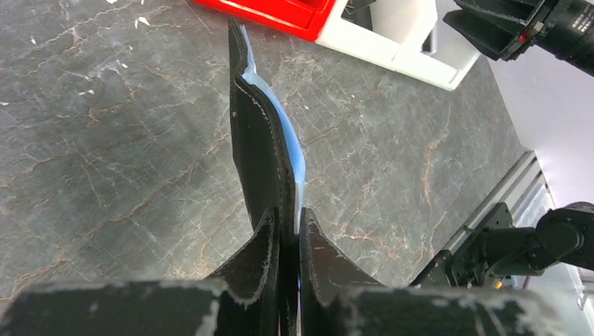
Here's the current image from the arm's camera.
How far from the surface at column 162, row 152 is the surface at column 184, row 115? (Unit: cm) A rough figure will do. Just the number.

3

how far away is the surface at column 75, row 69 from the camera in this shot
(Unit: cm) A rough figure will do. Just the number.

23

Work out how far the surface at column 162, row 152 is from the camera's viewpoint. (Unit: cm) A rough figure will do. Just the number.

26

Let me know whether the surface at column 184, row 115 is farther from the camera than 63 cm.

no

depth from camera for the surface at column 388, row 22
(Unit: cm) A rough figure will do. Just the number.

41

